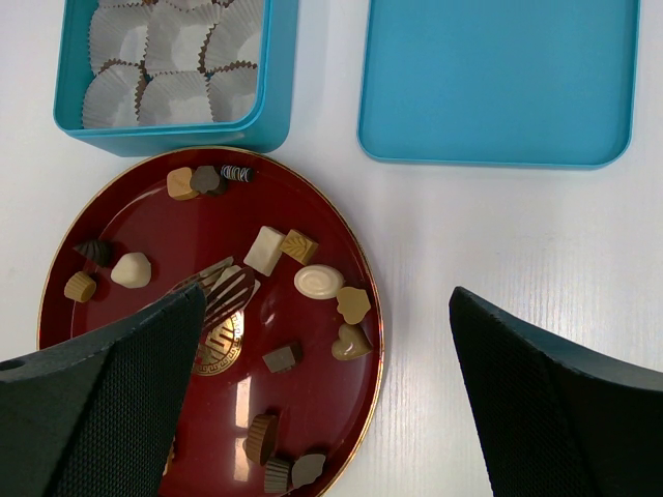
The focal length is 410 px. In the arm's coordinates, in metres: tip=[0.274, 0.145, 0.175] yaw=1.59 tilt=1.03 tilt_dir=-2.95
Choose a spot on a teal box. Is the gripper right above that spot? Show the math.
Teal box: pixel (261, 132)
Spot straight below the gripper: (388, 299)
Offset right in the picture ~ -0.089 m
Offset up in the picture ~ 0.125 m
Picture right, in the arm's axes = (cos(yaw), sin(yaw)) = (cos(1.59), sin(1.59)) = (-0.019, 1.000)
Picture up, in the arm's axes = (-sin(yaw), cos(yaw)) = (-1.000, -0.019)
Move = offset right * picture right + offset up * picture up = -0.089 * (-0.019, 1.000) + 0.125 * (-1.000, -0.019) = (-0.123, -0.091) m
Goal = tip + move = (0.274, 0.145) + (-0.123, -0.091) = (0.151, 0.054) m
Length of the move = sqrt((-0.123)**2 + (-0.091)**2) = 0.153 m
Lined up (within 0.02 m)? 0.153 >= 0.02, so no
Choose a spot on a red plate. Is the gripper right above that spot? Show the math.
Red plate: pixel (323, 401)
Spot straight below the gripper: (388, 299)
Offset right in the picture ~ -0.049 m
Offset up in the picture ~ -0.077 m
Picture right, in the arm's axes = (cos(yaw), sin(yaw)) = (cos(1.59), sin(1.59)) = (-0.019, 1.000)
Picture up, in the arm's axes = (-sin(yaw), cos(yaw)) = (-1.000, -0.019)
Move = offset right * picture right + offset up * picture up = -0.049 * (-0.019, 1.000) + (-0.077) * (-1.000, -0.019) = (0.078, -0.048) m
Goal = tip + move = (0.274, 0.145) + (0.078, -0.048) = (0.352, 0.097) m
Length of the move = sqrt(0.078**2 + (-0.048)**2) = 0.092 m
Lined up (within 0.02 m)? 0.092 >= 0.02, so no
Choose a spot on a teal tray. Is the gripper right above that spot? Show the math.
Teal tray: pixel (474, 82)
Spot straight below the gripper: (388, 299)
Offset right in the picture ~ 0.069 m
Offset up in the picture ~ 0.162 m
Picture right, in the arm's axes = (cos(yaw), sin(yaw)) = (cos(1.59), sin(1.59)) = (-0.019, 1.000)
Picture up, in the arm's axes = (-sin(yaw), cos(yaw)) = (-1.000, -0.019)
Move = offset right * picture right + offset up * picture up = 0.069 * (-0.019, 1.000) + 0.162 * (-1.000, -0.019) = (-0.163, 0.066) m
Goal = tip + move = (0.274, 0.145) + (-0.163, 0.066) = (0.111, 0.211) m
Length of the move = sqrt((-0.163)**2 + 0.066**2) = 0.176 m
Lined up (within 0.02 m)? 0.176 >= 0.02, so no
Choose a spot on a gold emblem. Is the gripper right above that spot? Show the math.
Gold emblem: pixel (220, 349)
Spot straight below the gripper: (388, 299)
Offset right in the picture ~ -0.137 m
Offset up in the picture ~ -0.041 m
Picture right, in the arm's axes = (cos(yaw), sin(yaw)) = (cos(1.59), sin(1.59)) = (-0.019, 1.000)
Picture up, in the arm's axes = (-sin(yaw), cos(yaw)) = (-1.000, -0.019)
Move = offset right * picture right + offset up * picture up = -0.137 * (-0.019, 1.000) + (-0.041) * (-1.000, -0.019) = (0.044, -0.136) m
Goal = tip + move = (0.274, 0.145) + (0.044, -0.136) = (0.318, 0.009) m
Length of the move = sqrt(0.044**2 + (-0.136)**2) = 0.143 m
Lined up (within 0.02 m)? 0.143 >= 0.02, so no
